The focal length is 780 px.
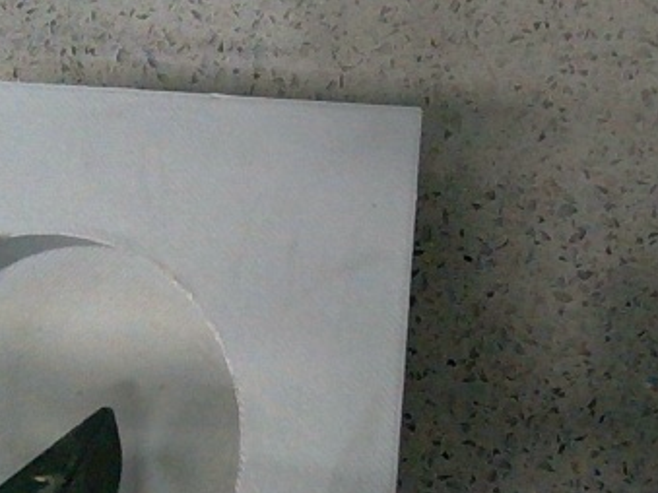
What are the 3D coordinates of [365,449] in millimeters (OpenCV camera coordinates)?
(4, 24, 93)

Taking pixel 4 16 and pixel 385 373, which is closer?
pixel 385 373

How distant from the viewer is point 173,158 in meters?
0.100

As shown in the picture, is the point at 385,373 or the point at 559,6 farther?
the point at 559,6

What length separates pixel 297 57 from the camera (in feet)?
0.582

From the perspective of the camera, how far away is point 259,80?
0.177 meters

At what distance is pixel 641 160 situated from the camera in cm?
17.2

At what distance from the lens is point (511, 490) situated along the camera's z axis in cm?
16.6

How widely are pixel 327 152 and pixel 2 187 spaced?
4.2 centimetres

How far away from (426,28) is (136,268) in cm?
10.2

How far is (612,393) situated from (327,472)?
96 mm

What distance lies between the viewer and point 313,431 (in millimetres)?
94

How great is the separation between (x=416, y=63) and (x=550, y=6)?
0.111 ft

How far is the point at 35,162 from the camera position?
10.0cm

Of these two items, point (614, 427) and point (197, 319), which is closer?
point (197, 319)

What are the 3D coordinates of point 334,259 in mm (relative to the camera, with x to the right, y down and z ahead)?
(1, 2, 97)

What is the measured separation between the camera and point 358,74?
6.95 inches

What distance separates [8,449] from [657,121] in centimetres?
14.6

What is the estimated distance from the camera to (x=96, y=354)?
4.13 inches

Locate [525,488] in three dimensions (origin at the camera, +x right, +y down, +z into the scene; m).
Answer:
(0.043, 0.053, 0.166)
